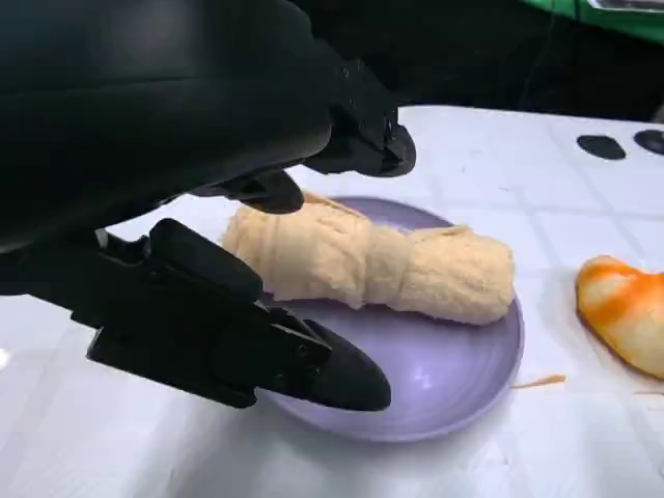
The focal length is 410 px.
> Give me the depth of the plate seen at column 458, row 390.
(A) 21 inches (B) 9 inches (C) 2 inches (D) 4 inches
B
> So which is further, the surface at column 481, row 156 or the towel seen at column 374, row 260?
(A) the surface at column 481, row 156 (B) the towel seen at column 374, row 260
A
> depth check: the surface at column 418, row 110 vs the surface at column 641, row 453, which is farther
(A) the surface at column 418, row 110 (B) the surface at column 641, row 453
A
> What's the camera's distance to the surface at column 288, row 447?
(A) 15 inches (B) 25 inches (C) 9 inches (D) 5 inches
C
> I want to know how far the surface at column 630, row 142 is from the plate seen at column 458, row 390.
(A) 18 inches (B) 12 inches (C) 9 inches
A
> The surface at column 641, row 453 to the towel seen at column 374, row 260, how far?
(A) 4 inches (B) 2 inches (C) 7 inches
C
